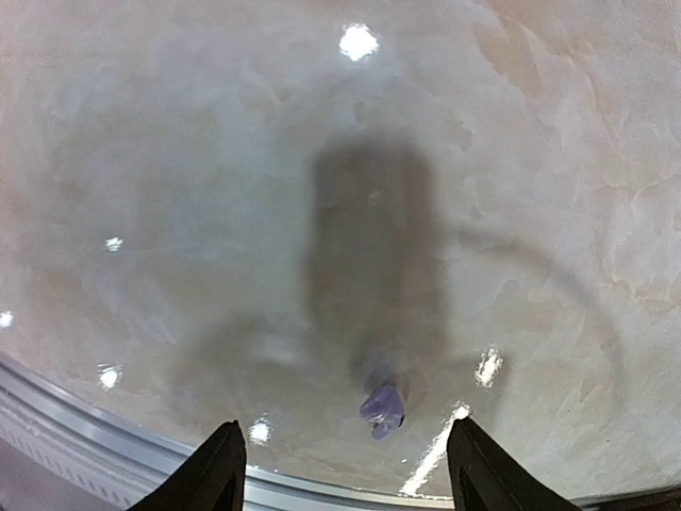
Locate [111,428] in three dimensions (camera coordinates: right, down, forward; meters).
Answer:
(-0.131, 0.099, 0.160)

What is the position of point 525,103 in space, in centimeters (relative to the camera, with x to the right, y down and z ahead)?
(5.6, -4.6, 9.5)

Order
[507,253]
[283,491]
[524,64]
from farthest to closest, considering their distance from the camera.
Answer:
[283,491]
[507,253]
[524,64]

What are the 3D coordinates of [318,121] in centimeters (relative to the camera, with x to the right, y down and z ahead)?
(-0.7, -3.9, 10.2)

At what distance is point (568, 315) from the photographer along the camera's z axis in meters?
0.119

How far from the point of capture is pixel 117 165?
0.109 meters

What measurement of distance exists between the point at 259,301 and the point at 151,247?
45mm

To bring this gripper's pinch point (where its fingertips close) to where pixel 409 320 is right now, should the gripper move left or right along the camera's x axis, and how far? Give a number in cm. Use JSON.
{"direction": "right", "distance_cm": 2.2}

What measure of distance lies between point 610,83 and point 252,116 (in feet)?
0.389

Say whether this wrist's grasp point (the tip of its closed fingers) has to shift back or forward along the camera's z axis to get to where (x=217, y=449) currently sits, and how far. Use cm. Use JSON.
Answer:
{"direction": "back", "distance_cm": 1.7}

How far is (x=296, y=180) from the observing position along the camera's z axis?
10.8cm

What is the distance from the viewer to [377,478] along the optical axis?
156mm

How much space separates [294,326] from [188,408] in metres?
0.073

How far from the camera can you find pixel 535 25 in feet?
0.281

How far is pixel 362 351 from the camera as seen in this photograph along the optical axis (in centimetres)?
12.8

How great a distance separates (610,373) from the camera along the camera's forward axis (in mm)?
128

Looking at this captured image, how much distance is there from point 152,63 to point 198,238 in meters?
0.062

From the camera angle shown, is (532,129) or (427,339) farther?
(427,339)

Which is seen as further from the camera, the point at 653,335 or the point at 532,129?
the point at 653,335

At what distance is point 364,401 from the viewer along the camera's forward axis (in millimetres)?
126

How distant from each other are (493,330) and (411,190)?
60mm

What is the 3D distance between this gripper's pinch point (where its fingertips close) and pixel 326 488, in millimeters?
97

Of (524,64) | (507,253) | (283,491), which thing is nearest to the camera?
(524,64)

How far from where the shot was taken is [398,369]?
0.131 m

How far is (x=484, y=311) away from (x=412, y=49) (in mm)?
89

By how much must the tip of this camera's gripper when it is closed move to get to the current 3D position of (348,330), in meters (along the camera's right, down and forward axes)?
(0.001, -0.026, 0.032)
